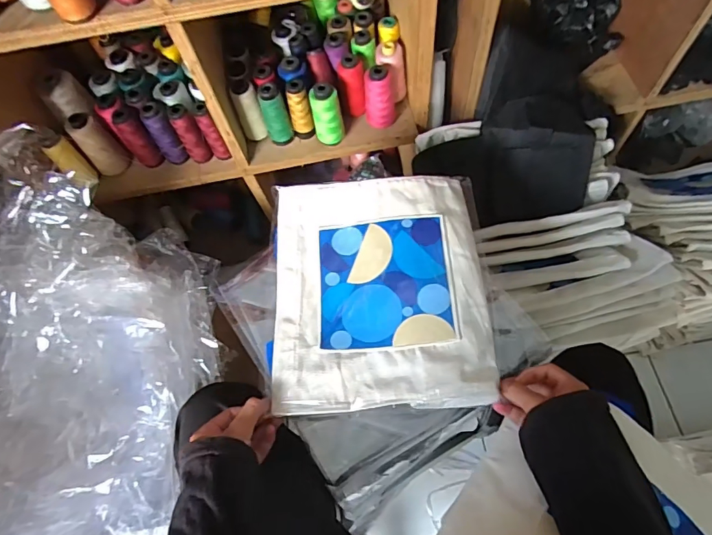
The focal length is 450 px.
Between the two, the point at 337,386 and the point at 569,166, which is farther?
the point at 569,166

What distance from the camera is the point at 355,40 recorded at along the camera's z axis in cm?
79.4

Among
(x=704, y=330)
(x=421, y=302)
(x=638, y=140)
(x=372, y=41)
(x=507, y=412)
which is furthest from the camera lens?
(x=638, y=140)

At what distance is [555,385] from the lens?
45.4cm

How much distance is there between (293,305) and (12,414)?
1.501ft

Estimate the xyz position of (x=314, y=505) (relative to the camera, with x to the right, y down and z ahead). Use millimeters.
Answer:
(-43, 252, 480)

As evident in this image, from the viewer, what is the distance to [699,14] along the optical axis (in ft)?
2.28

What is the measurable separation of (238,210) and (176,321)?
462 mm

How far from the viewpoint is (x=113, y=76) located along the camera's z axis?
0.80 m

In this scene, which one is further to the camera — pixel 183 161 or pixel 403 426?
pixel 183 161

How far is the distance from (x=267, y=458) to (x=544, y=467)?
0.27m

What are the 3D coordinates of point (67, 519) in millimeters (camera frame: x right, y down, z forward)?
(-341, 298, 550)

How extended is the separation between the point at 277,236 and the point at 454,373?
0.27m

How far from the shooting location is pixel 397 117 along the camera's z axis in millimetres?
844

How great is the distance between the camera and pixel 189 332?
68.6cm

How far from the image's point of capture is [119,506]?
56.2 cm

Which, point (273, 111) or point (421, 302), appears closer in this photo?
point (421, 302)

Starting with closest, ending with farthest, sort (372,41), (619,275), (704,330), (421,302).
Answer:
(421,302)
(619,275)
(372,41)
(704,330)

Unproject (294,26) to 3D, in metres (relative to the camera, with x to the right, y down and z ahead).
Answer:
(-0.108, -0.431, 0.813)

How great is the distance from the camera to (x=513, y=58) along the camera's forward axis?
2.442 ft

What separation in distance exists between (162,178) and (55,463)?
48.9cm

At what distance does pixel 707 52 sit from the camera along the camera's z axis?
822mm

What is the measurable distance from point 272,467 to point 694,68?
100.2cm
